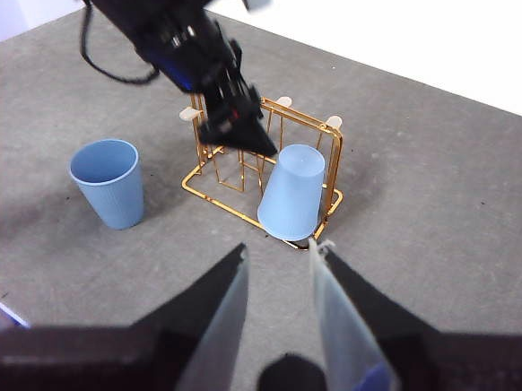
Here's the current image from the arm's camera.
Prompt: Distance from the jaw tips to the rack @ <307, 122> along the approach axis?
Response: 13.9 inches

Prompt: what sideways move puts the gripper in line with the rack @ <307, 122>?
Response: right by 1.0 inches

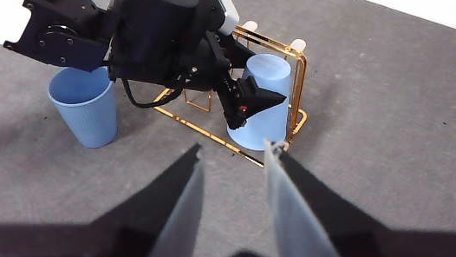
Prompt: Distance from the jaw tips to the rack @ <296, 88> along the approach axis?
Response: 14.4 inches

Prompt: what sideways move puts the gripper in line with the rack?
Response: right by 3.0 inches

